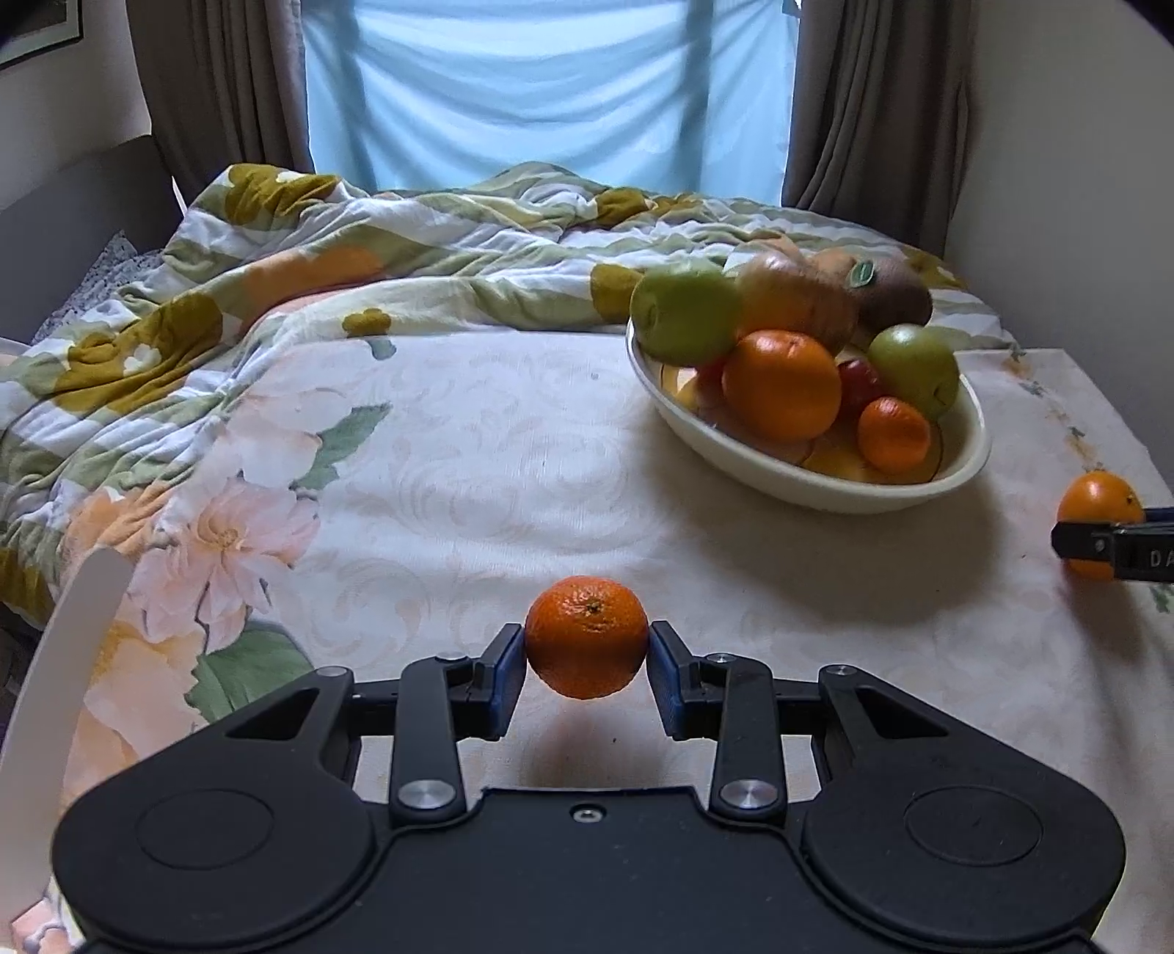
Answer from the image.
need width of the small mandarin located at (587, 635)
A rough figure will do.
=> About 0.03 metres.
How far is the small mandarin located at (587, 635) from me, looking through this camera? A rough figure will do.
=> 0.13 metres or so.
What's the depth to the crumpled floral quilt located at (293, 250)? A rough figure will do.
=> That's 0.69 metres.
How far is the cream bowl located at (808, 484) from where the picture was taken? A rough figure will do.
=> Looks like 0.19 metres.
